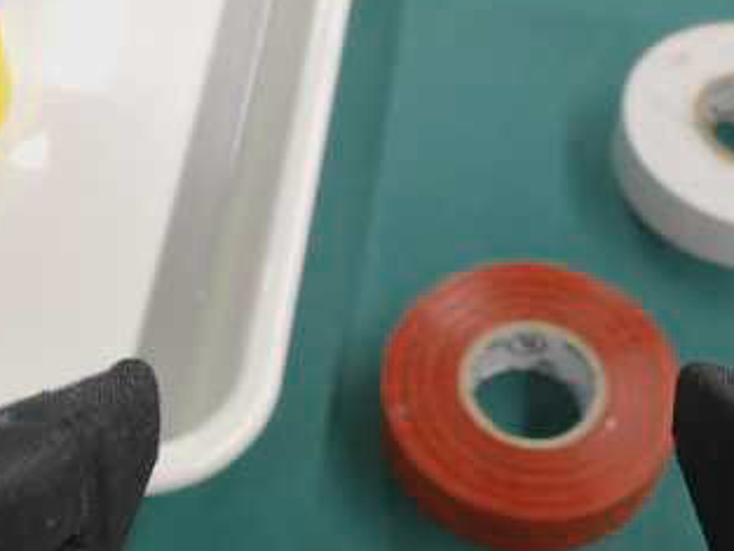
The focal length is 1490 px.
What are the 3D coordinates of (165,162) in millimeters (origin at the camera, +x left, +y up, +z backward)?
(56, 31, -416)

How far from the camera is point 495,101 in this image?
0.44 metres

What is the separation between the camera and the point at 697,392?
15.4 centimetres

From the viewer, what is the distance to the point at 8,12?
445 millimetres

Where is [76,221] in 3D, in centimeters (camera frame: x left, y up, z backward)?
(7.8, 1.4, -40.3)

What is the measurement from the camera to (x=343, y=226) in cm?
40.9

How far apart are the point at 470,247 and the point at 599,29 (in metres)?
0.10

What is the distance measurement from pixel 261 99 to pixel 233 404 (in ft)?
0.41

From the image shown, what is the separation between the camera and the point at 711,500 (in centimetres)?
15.1

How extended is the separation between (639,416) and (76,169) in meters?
0.17

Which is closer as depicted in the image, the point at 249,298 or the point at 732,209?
the point at 249,298

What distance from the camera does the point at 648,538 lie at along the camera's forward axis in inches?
14.17

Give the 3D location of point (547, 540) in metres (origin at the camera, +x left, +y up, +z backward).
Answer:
(-0.042, -0.062, -0.347)

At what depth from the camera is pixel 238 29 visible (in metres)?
0.45

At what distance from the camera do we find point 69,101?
0.43 m

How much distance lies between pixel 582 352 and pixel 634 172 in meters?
0.07

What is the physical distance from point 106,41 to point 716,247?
18.5cm

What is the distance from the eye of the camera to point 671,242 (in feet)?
1.35

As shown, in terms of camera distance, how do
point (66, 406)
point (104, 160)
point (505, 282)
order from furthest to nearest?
point (104, 160)
point (505, 282)
point (66, 406)

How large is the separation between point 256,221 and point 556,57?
0.410 feet

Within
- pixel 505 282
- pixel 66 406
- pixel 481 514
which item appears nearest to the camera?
pixel 66 406

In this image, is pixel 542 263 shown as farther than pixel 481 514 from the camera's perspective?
Yes
